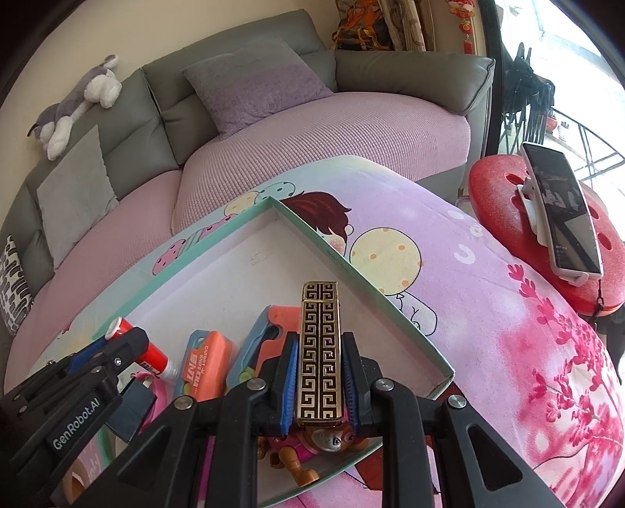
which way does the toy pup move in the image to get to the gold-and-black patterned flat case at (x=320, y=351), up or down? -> Up.
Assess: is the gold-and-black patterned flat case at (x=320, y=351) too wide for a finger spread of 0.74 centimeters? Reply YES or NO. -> YES.
